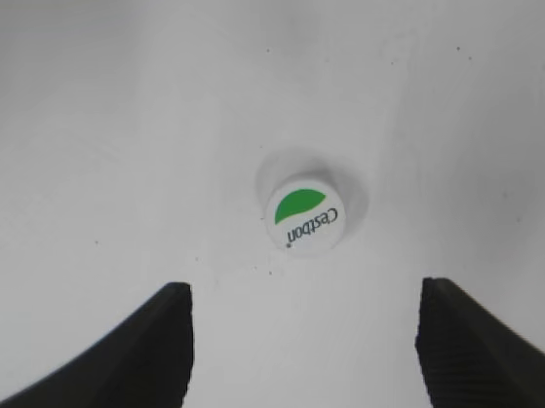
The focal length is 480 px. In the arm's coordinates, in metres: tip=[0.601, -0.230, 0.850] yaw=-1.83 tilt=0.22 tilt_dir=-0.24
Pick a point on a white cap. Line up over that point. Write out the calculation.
White cap: pixel (306, 216)
Going straight down, the gripper lands at: (307, 254)
Gap right in the image ≈ -0.001 m
Gap up in the image ≈ 0.014 m
Image right, in the arm's axes = (cos(yaw), sin(yaw)) = (cos(-1.83), sin(-1.83)) = (-0.256, -0.967)
Image up, in the arm's axes = (-sin(yaw), cos(yaw)) = (0.967, -0.256)
Move = gap right · image right + gap up · image up = -0.001 · (-0.256, -0.967) + 0.014 · (0.967, -0.256) = (0.014, -0.003) m
New position = tip + move = (0.601, -0.230) + (0.014, -0.003) = (0.615, -0.233) m
Distance to move = √(0.014² + (-0.003)²) = 0.014 m
Lined up to begin with (within 0.02 m)? 0.014 < 0.02, so yes
